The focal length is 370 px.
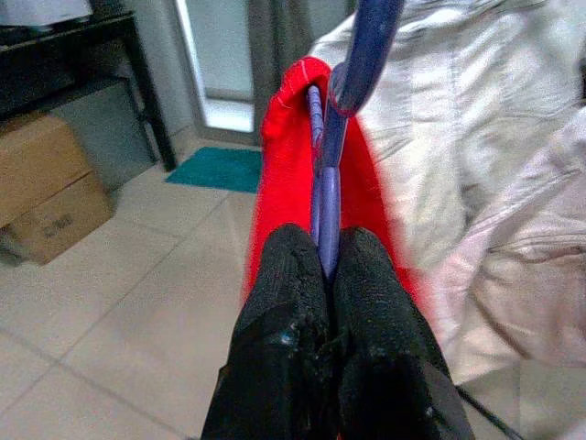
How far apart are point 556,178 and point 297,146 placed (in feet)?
0.95

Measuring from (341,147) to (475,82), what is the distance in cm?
48.9

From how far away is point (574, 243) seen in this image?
346 millimetres

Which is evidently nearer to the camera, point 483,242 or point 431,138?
point 483,242

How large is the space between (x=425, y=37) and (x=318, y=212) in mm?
439

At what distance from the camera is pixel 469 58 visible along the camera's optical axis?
47.2 centimetres

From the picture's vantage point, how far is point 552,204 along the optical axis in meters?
0.34

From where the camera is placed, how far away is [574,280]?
363 mm

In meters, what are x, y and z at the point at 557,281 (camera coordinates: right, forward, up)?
(0.280, 0.378, -0.068)

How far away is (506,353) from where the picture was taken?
0.51 meters

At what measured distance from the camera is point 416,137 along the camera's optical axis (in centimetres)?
47.9

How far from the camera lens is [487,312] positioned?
0.47 meters

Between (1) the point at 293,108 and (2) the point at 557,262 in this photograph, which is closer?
(1) the point at 293,108

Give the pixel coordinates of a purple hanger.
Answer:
[325, 173]

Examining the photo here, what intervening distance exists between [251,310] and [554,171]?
358 millimetres

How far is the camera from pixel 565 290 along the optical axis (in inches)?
14.76

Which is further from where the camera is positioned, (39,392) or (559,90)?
(39,392)

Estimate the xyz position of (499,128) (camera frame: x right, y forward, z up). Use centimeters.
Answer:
(29.9, 51.5, 12.3)
